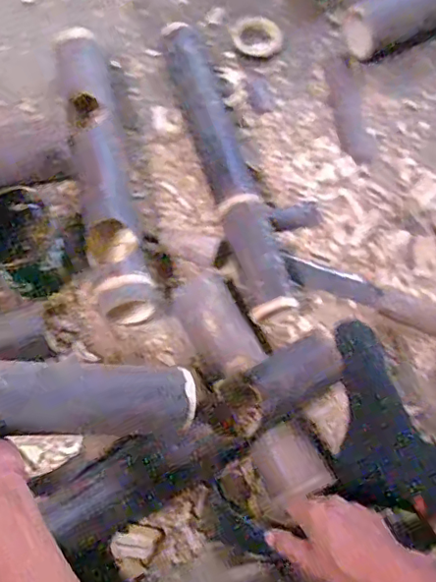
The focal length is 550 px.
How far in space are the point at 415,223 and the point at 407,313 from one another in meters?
0.15

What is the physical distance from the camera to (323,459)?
25.15 inches

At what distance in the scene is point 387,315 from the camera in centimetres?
76.3

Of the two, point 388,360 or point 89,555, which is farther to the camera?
point 388,360

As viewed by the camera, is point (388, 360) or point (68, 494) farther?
point (388, 360)

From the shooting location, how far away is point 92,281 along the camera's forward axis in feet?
2.38

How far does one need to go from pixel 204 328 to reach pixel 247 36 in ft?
1.70

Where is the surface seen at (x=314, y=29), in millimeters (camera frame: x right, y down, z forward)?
(156, -418, 972)

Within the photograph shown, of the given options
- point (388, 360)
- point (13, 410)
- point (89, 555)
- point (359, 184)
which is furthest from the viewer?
point (359, 184)

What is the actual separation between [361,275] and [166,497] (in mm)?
397

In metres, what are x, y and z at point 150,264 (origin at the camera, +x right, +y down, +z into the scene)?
(-0.093, -0.032, 0.763)

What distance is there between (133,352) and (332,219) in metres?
0.34

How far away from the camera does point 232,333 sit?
700mm

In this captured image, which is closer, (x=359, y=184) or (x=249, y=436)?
(x=249, y=436)

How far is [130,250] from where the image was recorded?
0.73 metres

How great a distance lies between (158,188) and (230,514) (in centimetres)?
46.5

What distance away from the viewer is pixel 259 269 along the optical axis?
2.450ft

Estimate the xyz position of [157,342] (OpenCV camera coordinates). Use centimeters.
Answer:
(-8.2, 7.2, 73.7)

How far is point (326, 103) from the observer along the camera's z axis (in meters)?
0.93

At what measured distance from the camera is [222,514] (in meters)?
0.65

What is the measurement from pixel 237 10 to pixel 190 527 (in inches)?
32.78

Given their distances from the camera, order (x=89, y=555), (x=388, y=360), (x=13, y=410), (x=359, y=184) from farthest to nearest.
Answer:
(x=359, y=184)
(x=388, y=360)
(x=89, y=555)
(x=13, y=410)

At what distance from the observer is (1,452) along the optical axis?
0.41 meters
